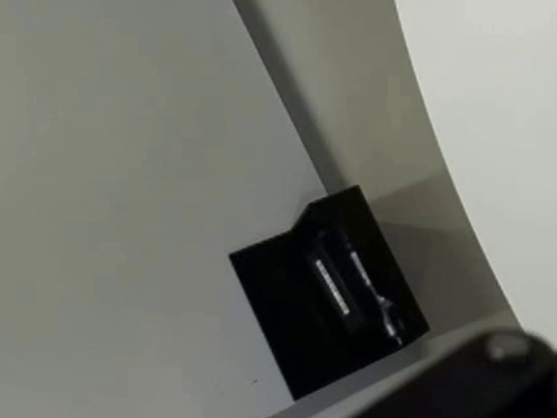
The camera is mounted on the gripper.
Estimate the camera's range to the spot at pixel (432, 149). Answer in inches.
roughly 58.1 inches
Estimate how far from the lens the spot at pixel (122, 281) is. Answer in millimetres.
roughly 1316 millimetres
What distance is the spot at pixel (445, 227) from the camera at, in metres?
roughly 1.437 metres
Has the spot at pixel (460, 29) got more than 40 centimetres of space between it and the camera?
yes
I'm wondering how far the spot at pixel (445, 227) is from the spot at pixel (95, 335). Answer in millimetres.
roughly 516 millimetres
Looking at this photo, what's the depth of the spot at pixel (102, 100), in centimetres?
roughly 140.0 centimetres
